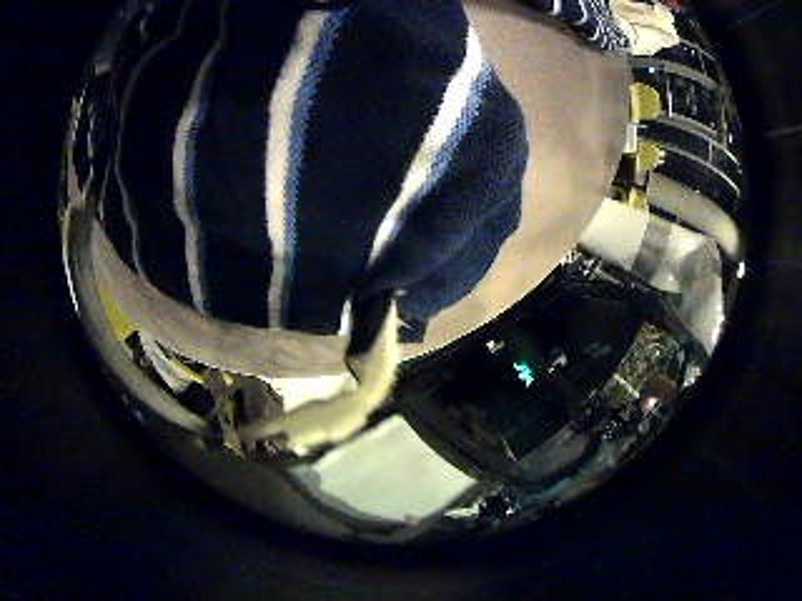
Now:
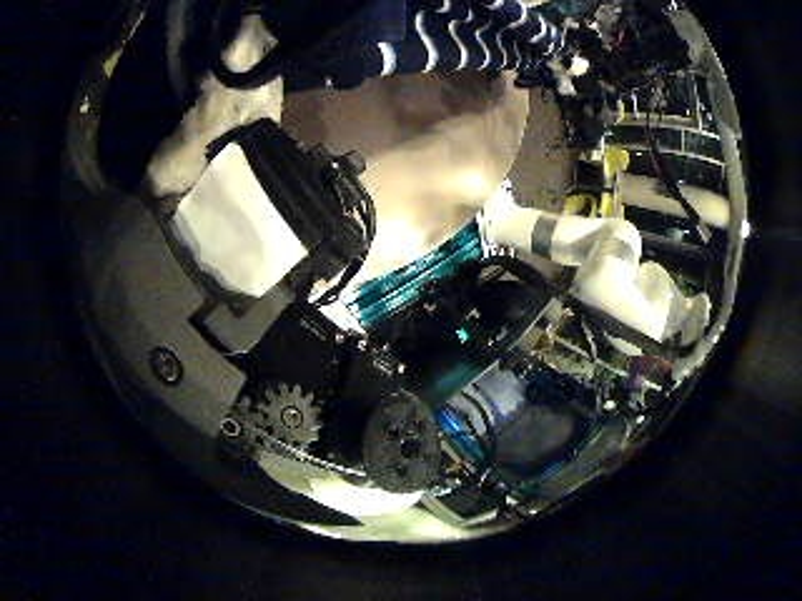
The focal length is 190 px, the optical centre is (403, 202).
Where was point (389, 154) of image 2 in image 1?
[519, 40]
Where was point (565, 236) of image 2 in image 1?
[674, 254]
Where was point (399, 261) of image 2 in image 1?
[491, 313]
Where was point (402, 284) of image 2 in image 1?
hidden
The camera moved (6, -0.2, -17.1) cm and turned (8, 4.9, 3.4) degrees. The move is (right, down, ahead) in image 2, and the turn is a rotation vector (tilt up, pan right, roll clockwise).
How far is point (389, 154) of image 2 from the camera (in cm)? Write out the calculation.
In image 1: (519, 40)
Lens distortion: too large to triangulate
Depth by eye ≈ 24.3 cm
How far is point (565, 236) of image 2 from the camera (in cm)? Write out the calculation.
In image 1: (674, 254)
Lens distortion: too large to triangulate
Depth by eye ≈ 26.1 cm
